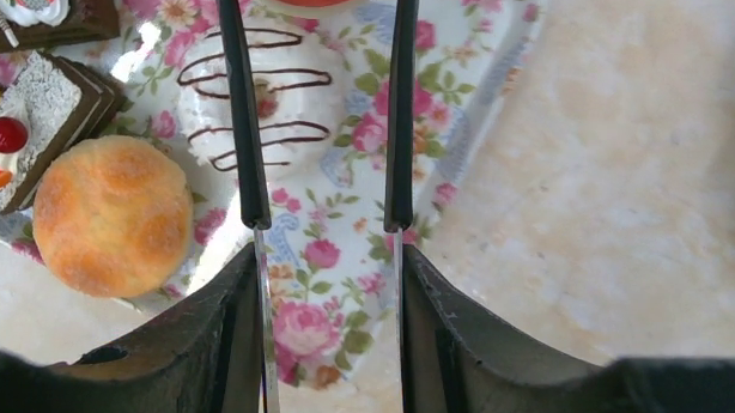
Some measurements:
Is the width of the bun at (114, 201) greater than 100 mm? Return JSON. Answer: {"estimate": false}
Should the bun at (114, 201) be slid right or left to be centred horizontally, assuming the camera doesn't move? Return JSON. Answer: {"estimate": "right"}
